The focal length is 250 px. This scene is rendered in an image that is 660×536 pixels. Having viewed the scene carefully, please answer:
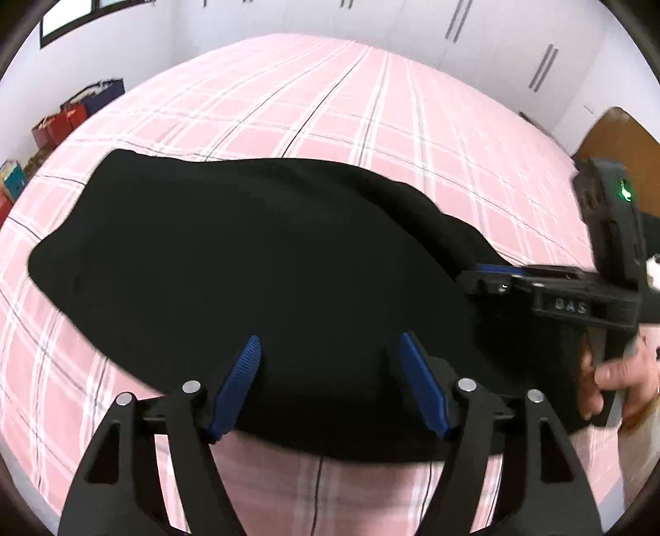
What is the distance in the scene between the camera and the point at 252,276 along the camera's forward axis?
0.151 metres

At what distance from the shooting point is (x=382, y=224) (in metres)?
0.184

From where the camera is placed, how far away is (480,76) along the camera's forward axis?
1.293 meters

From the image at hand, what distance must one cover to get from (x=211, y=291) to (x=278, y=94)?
12.78 inches

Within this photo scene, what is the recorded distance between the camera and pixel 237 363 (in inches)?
3.50

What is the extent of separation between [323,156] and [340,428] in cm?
23.4

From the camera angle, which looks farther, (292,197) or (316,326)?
(292,197)

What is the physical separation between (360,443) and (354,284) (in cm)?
9.6

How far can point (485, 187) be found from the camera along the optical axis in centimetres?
28.4

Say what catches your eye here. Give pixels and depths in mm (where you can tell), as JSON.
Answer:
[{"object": "pink checked bed", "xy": [330, 103], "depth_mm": 319}, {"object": "wooden headboard", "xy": [610, 136]}]

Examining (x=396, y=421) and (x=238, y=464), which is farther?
(x=396, y=421)

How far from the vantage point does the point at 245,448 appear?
0.345ft

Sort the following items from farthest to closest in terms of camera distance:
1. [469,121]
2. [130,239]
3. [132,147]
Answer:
1. [469,121]
2. [132,147]
3. [130,239]

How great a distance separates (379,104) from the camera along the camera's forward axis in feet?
1.152

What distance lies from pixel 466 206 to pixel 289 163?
19.3 cm

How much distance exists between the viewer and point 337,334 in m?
0.141

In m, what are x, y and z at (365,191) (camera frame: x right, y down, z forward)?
(0.029, -0.063, 0.197)

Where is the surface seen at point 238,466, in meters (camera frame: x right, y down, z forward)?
(-0.048, 0.104, 0.098)
